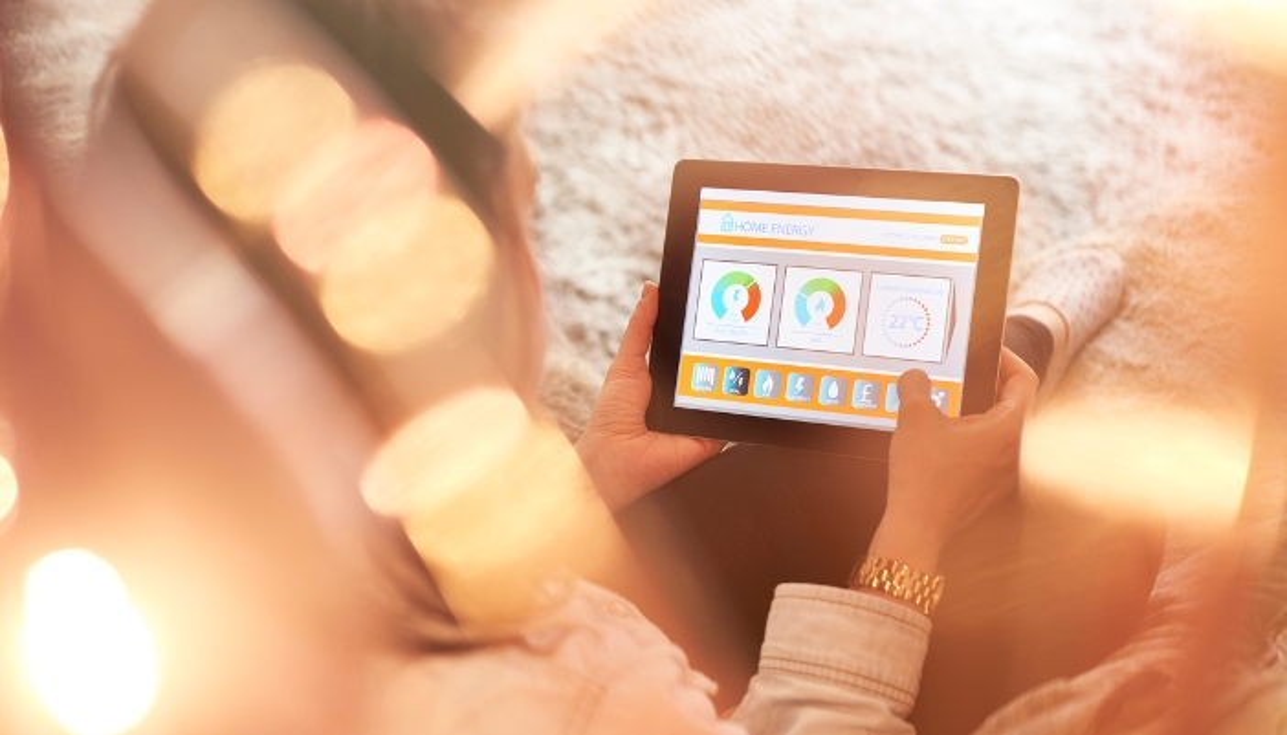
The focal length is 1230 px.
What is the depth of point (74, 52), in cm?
109.9
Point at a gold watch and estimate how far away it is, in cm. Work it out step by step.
Location: (897, 581)
Edges: (855, 569), (941, 594)
Size in pixels = √((941 - 855)² + (594 - 569)²) = 90 px
True size ≈ 5.7 cm
Depth = focal length × true size / size in pixels = 1230 × 5.7 / 90 = 77.9 cm
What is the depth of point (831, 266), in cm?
83.0
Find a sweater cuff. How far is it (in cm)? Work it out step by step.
Location: (847, 642)
Edges: (769, 620), (923, 664)
Size in pixels = √((923 - 769)² + (664 - 620)²) = 160 px
True size ≈ 9.7 cm
Depth = focal length × true size / size in pixels = 1230 × 9.7 / 160 = 74.6 cm
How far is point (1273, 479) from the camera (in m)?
0.90
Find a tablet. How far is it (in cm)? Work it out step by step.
Location: (827, 301)
Edges: (655, 338), (1007, 261)
Size in pixels = √((1007 - 655)² + (338 - 261)²) = 360 px
True size ≈ 24.4 cm
Depth = focal length × true size / size in pixels = 1230 × 24.4 / 360 = 83.4 cm
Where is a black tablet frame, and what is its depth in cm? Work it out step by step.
Location: (827, 184)
Edges: (655, 338), (1011, 242)
Size in pixels = √((1011 - 655)² + (338 - 242)²) = 369 px
True size ≈ 24.9 cm
Depth = focal length × true size / size in pixels = 1230 × 24.9 / 369 = 83.0 cm
